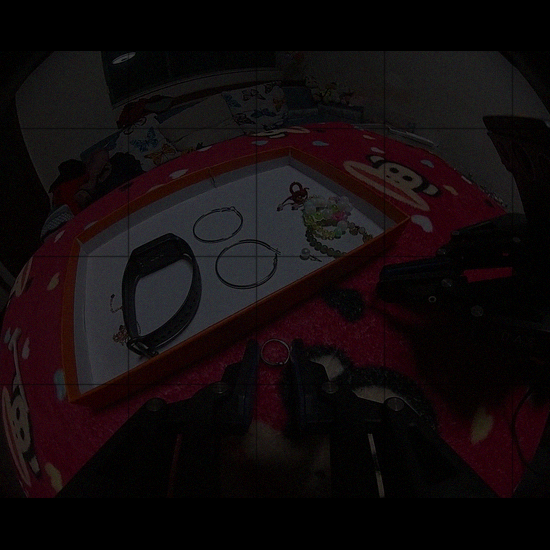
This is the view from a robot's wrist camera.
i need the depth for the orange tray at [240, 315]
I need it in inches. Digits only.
4.5
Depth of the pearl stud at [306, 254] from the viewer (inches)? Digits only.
6.7
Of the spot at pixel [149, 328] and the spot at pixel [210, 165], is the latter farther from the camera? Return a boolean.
True
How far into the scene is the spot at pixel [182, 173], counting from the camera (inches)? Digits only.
11.8
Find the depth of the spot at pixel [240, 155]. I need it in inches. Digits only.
12.6
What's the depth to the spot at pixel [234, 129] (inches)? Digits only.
56.6
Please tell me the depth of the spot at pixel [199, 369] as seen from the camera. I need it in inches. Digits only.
4.8
